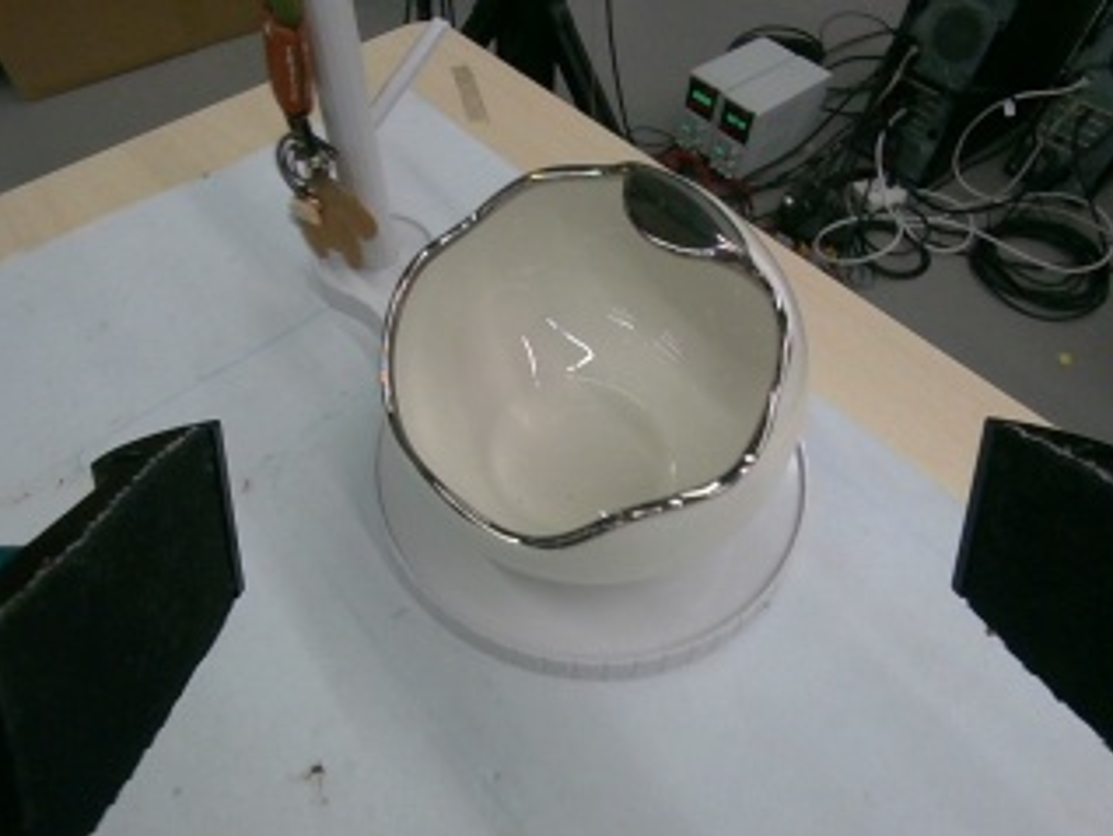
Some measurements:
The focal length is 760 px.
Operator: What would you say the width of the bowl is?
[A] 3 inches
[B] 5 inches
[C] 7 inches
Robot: [B] 5 inches
